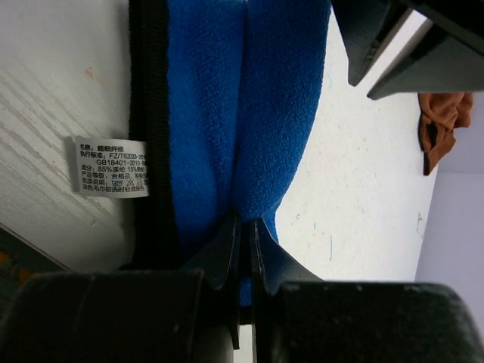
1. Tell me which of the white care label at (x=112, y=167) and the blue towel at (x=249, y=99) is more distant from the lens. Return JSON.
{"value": "blue towel"}
